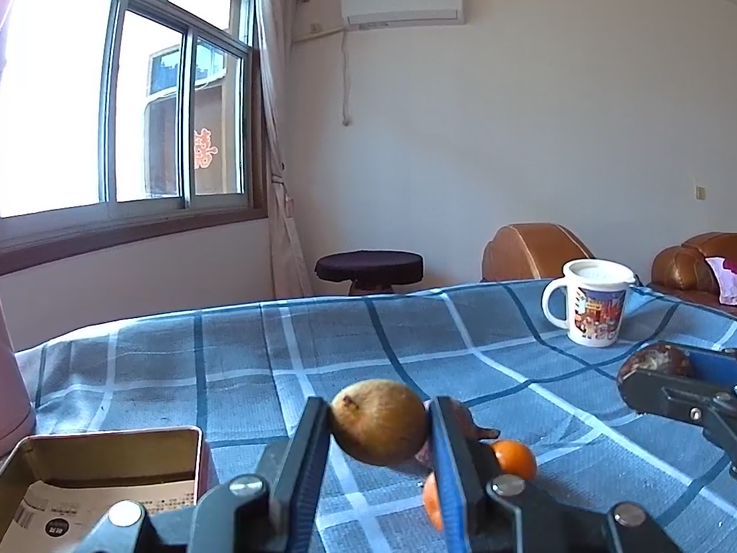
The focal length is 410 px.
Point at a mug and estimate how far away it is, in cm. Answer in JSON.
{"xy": [597, 284], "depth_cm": 44.4}
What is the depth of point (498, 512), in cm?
7.2
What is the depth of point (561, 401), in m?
0.341
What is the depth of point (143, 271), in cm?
136.2
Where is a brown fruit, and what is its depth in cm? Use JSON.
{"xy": [380, 425], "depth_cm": 10.6}
